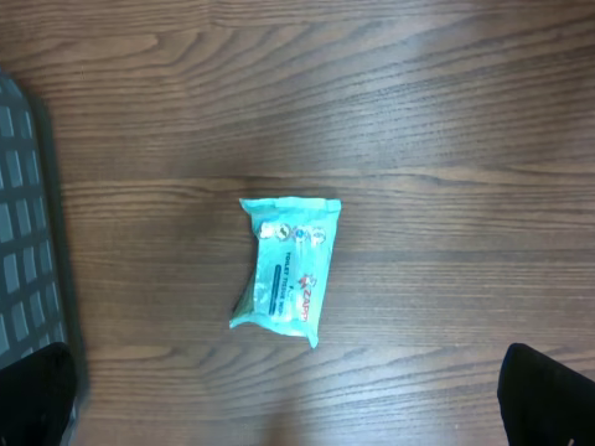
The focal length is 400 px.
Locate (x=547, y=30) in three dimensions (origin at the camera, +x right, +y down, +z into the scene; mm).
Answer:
(195, -151, 320)

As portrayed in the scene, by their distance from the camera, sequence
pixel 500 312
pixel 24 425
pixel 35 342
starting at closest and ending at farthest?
pixel 24 425 → pixel 35 342 → pixel 500 312

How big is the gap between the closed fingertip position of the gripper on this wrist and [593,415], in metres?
0.06

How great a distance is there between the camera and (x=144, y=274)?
14.62 inches

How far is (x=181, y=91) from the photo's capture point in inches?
13.42

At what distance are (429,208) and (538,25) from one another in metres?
0.16

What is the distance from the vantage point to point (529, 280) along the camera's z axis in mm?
356

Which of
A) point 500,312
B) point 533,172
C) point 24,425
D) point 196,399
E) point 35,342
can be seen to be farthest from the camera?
point 196,399

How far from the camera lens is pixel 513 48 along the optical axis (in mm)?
324

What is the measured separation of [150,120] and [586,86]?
0.36m

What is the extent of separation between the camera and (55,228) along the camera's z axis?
1.157 ft

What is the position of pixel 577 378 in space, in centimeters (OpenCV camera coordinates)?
(5.2, 2.9, 7.6)

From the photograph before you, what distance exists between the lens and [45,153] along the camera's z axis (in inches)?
13.32

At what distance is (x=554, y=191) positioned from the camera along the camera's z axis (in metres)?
0.34

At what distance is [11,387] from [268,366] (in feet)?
1.09

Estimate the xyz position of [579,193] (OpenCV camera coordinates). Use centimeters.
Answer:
(23.4, -2.4, 34.1)

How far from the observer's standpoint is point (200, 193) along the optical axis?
0.36 metres

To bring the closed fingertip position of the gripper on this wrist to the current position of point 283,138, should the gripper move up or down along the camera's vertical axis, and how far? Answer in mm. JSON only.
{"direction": "up", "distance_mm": 106}

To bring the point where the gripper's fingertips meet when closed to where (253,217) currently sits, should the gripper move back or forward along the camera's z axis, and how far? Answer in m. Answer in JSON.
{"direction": "forward", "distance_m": 0.255}

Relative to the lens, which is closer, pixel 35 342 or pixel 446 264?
pixel 35 342

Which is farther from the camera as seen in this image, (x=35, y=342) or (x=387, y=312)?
(x=387, y=312)

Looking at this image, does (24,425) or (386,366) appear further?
(386,366)

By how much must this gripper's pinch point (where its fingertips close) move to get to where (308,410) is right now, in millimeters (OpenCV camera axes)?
(15, 148, 294)

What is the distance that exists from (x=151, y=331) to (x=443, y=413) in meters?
0.29

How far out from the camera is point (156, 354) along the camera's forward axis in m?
0.39

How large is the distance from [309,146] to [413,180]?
93mm

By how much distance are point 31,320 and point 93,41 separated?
0.23 metres
